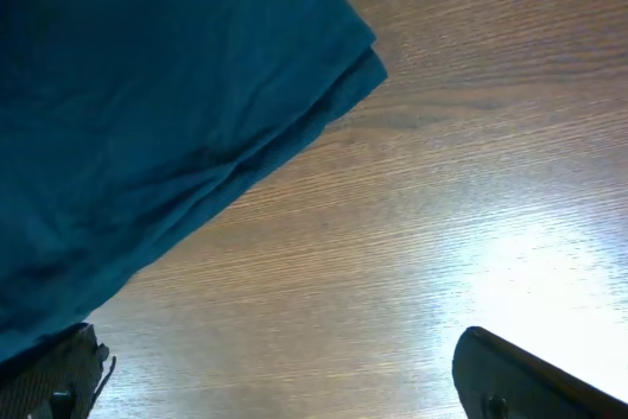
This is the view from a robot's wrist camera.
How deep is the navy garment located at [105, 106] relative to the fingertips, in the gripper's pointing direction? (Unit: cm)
22.2 centimeters
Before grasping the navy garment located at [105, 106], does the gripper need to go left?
Yes
